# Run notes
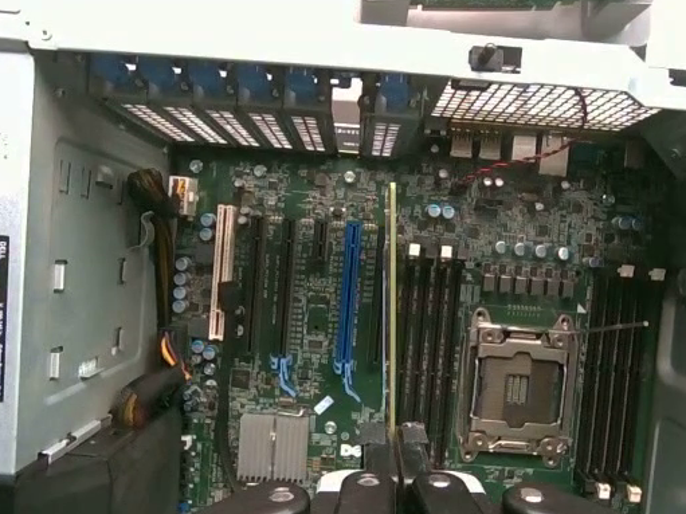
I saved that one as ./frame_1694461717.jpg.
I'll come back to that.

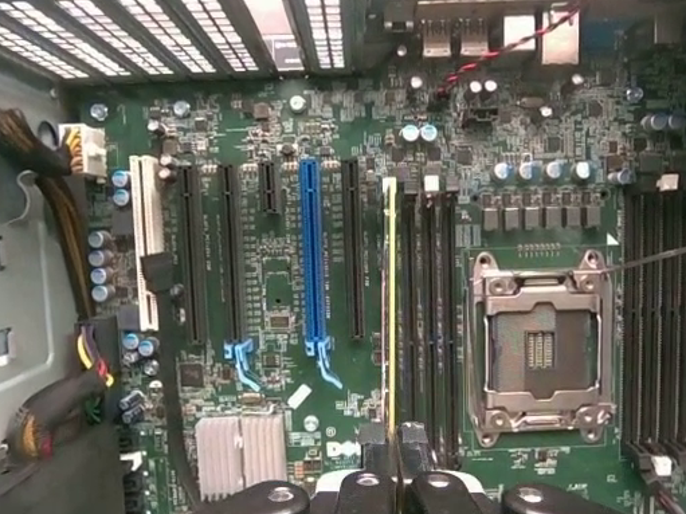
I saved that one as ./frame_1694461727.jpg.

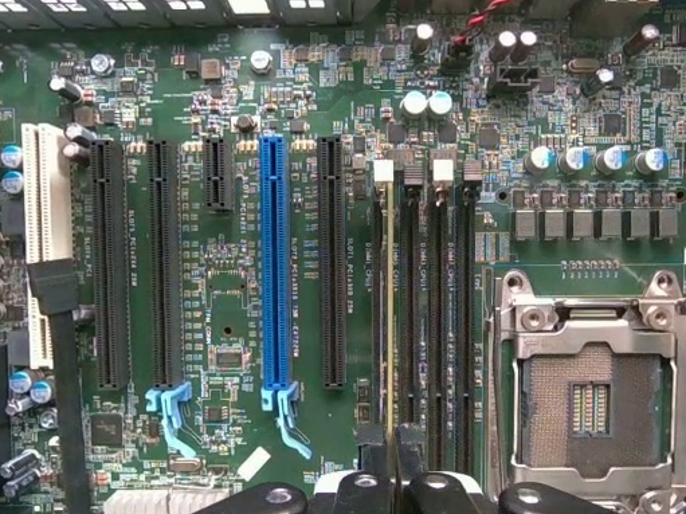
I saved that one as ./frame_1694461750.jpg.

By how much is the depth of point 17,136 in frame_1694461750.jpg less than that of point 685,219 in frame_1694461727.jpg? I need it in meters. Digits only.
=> 0.063
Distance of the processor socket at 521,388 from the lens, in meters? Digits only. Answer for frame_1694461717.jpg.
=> 0.343
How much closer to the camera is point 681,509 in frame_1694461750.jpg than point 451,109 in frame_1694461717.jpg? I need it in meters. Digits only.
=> 0.106
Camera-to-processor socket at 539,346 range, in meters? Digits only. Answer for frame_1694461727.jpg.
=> 0.270
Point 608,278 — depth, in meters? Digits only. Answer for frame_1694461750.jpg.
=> 0.193
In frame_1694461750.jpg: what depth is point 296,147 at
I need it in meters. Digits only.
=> 0.198
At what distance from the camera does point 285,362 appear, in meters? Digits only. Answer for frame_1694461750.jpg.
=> 0.191
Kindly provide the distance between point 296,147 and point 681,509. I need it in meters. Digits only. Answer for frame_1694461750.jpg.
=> 0.197
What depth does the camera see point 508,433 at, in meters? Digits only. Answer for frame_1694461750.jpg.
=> 0.193
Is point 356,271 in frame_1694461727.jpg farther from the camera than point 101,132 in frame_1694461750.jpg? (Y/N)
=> Y
